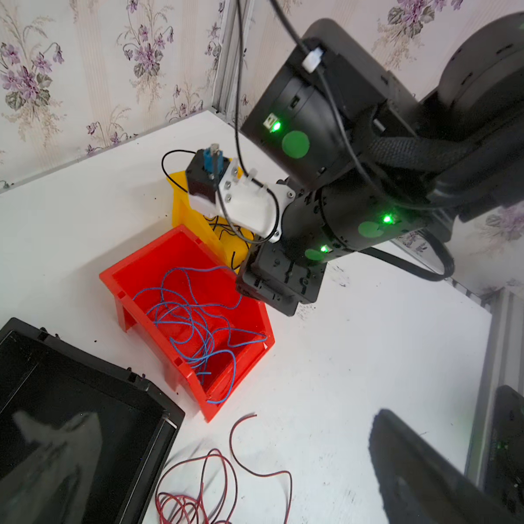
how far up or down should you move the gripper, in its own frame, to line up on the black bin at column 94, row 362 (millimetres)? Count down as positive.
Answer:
110
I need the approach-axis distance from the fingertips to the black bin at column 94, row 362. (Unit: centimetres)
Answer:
13.4
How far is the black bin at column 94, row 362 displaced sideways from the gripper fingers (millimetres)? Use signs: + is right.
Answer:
-126
